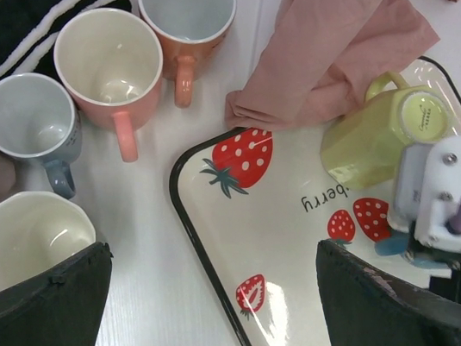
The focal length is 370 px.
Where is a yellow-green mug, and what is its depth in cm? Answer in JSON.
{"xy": [402, 116], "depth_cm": 30.0}
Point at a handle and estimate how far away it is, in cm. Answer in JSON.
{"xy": [123, 124], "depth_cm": 29.2}
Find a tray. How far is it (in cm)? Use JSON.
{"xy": [258, 220], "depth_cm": 38.6}
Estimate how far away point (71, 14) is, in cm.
32.5
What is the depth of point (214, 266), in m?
0.371
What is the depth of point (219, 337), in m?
0.364
